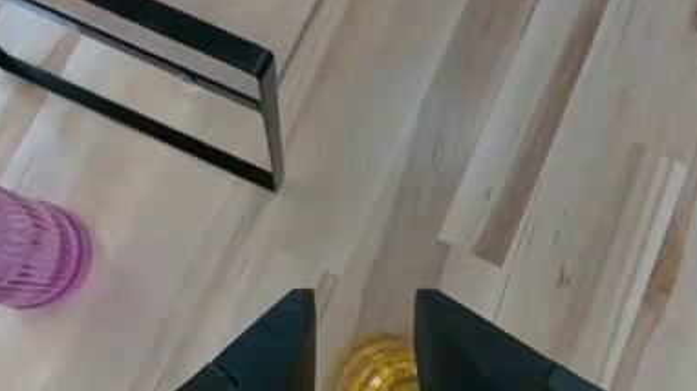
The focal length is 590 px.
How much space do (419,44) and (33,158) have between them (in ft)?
0.860

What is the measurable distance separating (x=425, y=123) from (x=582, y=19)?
0.437ft

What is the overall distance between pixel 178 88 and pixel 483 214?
0.700 ft

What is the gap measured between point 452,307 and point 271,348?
0.107 feet

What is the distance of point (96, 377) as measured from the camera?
1.132 feet

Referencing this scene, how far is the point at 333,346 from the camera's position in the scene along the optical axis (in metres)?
0.359

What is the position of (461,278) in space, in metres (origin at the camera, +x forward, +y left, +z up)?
(0.372, -0.070, -0.052)

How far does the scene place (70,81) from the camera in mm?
381

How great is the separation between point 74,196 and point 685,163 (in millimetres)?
395

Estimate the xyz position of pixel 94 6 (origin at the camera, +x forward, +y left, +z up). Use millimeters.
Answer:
(203, 89, 66)

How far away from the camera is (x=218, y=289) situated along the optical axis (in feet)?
1.183

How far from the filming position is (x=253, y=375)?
2.75 inches

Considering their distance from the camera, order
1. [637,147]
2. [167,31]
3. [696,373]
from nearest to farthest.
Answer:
[167,31] → [696,373] → [637,147]

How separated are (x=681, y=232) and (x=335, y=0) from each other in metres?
0.271

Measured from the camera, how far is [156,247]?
363mm

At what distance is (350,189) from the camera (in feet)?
1.243

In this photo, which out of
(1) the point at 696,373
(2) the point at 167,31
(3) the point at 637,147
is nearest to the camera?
(2) the point at 167,31

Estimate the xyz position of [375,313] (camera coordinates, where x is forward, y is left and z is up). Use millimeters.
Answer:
(364, -16, -73)

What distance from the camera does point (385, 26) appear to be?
15.87 inches

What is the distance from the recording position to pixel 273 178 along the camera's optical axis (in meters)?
0.348

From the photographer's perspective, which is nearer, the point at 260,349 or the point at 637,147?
the point at 260,349

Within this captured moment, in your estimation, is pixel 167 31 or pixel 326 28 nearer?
pixel 167 31

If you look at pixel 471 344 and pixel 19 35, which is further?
pixel 19 35
